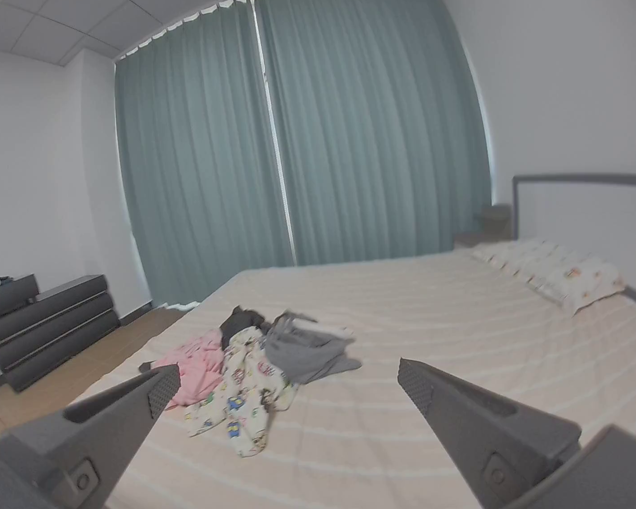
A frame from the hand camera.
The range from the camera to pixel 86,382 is 91.5 cm.
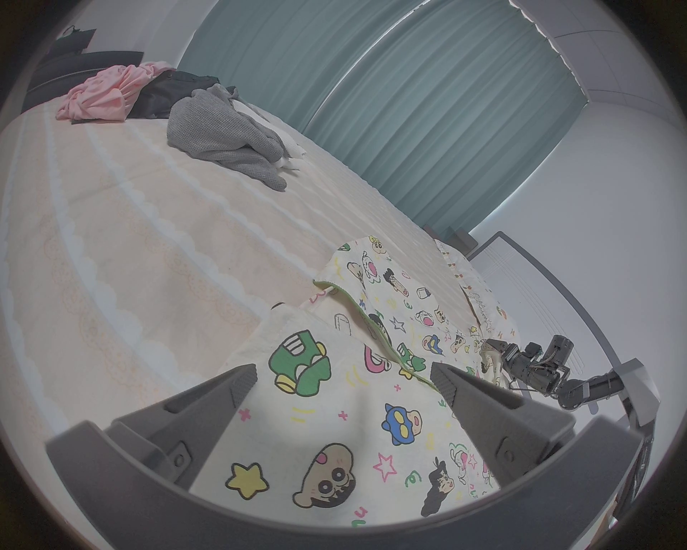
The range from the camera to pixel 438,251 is 100.3 cm.
